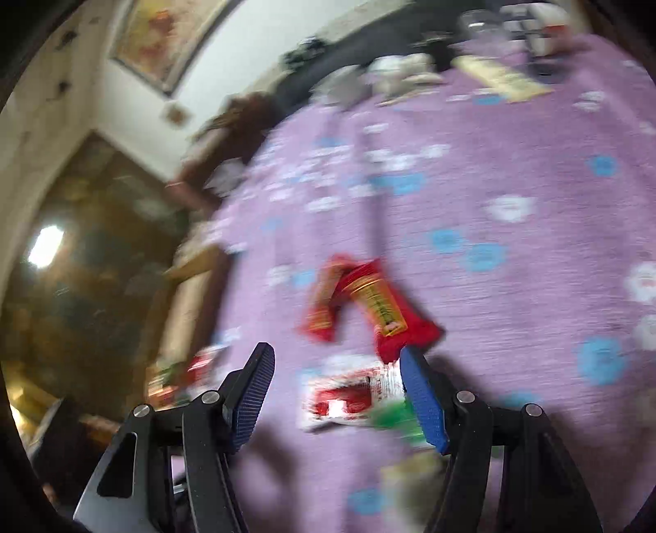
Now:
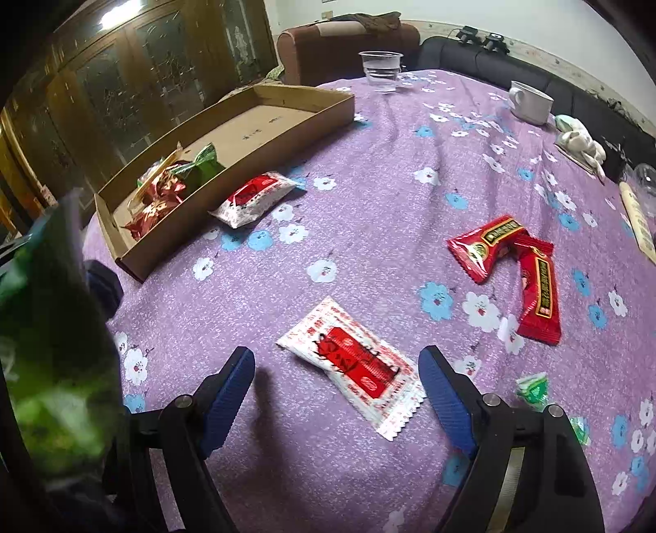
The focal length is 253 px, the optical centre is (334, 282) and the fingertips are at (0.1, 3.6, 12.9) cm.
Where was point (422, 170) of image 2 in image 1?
[270, 273]
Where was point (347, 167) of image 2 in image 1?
[237, 310]
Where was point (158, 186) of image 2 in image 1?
[161, 395]
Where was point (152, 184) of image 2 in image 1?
[159, 395]
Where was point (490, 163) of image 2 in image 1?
[319, 207]
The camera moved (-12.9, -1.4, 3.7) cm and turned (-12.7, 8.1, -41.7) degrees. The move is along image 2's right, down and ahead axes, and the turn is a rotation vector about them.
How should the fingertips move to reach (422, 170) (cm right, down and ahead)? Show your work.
Same point in image 1: (270, 273)
Lens distortion: too large to triangulate
Estimated depth ~ 19.6 cm
Right of the camera ~ 7.7 cm
Down from the camera ~ -9.8 cm
From the fingertips = (right, down, depth) - fingertips = (7.7, -9.8, 19.6) - (0.1, 3.6, 12.9) = (7.6, -13.4, 6.7) cm
Between the fingers? no
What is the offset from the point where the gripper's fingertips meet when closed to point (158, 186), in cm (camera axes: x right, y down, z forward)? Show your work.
Same point in image 1: (161, 395)
Lens distortion: too large to triangulate
Estimated depth ~ 18.8 cm
Right of the camera ~ -17.1 cm
Down from the camera ~ -9.3 cm
From the fingertips = (right, down, depth) - fingertips = (-17.1, -9.3, 18.8) - (0.1, 3.6, 12.9) = (-17.2, -12.9, 5.9) cm
Between the fingers? no
